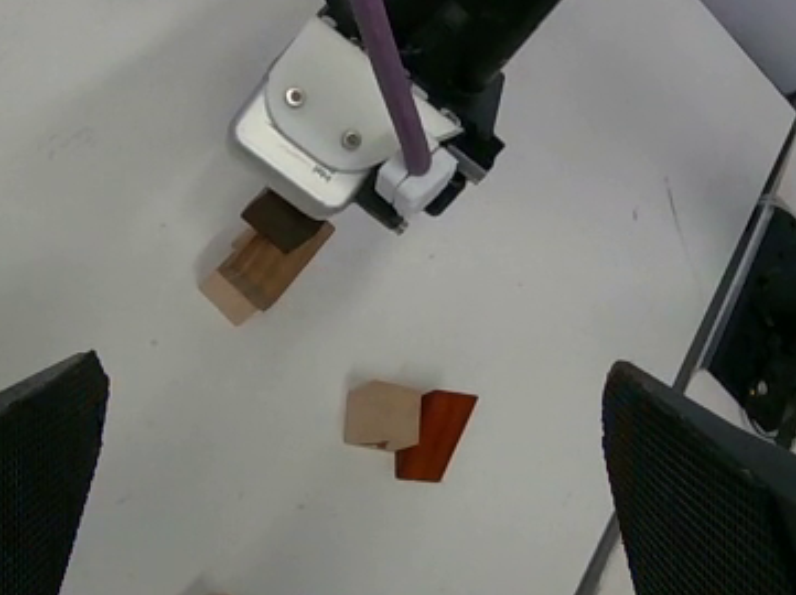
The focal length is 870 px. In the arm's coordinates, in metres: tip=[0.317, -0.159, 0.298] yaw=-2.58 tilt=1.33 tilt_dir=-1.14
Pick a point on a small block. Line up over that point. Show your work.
Small block: at (446, 410)
Where the gripper would land: (68, 540)
Gap right in the picture: about 0.181 m
Gap up in the picture: about 0.077 m
Picture right, in the arm's axes = (cos(yaw), sin(yaw)) = (cos(-2.58), sin(-2.58)) = (-0.846, -0.533)
Picture up, in the arm's axes = (-sin(yaw), cos(yaw)) = (0.533, -0.846)
Move = gap right * picture right + gap up * picture up = 0.181 * (-0.846, -0.533) + 0.077 * (0.533, -0.846) = (-0.112, -0.162) m
Target = tip + move = (0.317, -0.159) + (-0.112, -0.162) = (0.205, -0.321) m
Distance to move = sqrt((-0.112)^2 + (-0.162)^2) = 0.197 m
Lined up to begin with (within 0.02 m)? 0.197 >= 0.02, so no
